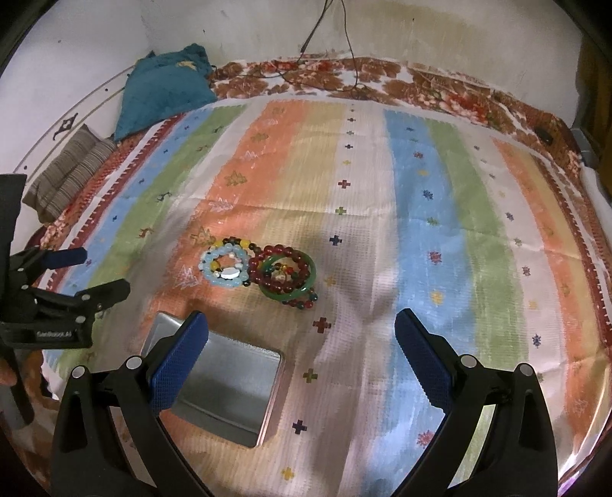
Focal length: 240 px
Q: Estimate the distance that separates the striped cloth at (440, 229) and the flowered bedspread at (440, 84). Answer in cm. Reply in plain English.
A: A string stretched from the striped cloth at (440, 229) to the flowered bedspread at (440, 84) would measure 66.2 centimeters.
Q: Need depth of the striped cloth at (440, 229) from the camera. Answer in cm. Reply in plain English.
A: Relative to the camera, the striped cloth at (440, 229) sits at a depth of 30.3 centimeters.
Q: Out of pixel (160, 372) and the teal cushion at (161, 92), which one is the farther away? Reply in plain English.
A: Between the teal cushion at (161, 92) and pixel (160, 372), the one that lies farther from the camera is the teal cushion at (161, 92).
Q: What's the depth of the open square metal tin at (230, 386) in this frame in cm? Reply in plain English.
A: From the viewpoint of this photo, the open square metal tin at (230, 386) is 21.2 centimeters away.
Q: does the camera sit more than 10 centimeters from pixel (171, 381)
Reply YES or NO.
A: NO
Q: Please tell me whether the flowered bedspread at (440, 84) or pixel (420, 347) is farther from the camera. Reply in plain English.
A: As for the flowered bedspread at (440, 84) and pixel (420, 347), the farther away is the flowered bedspread at (440, 84).
Q: Can you tell how far pixel (209, 137) is from the camera in cm? Reply in plain English.
A: From where the picture was taken, pixel (209, 137) is about 49.0 centimeters away.
Q: Where along the depth axis is pixel (328, 88), counting from the camera in cm? Reply in plain English.
A: From the viewpoint of this photo, pixel (328, 88) is 59.8 centimeters away.
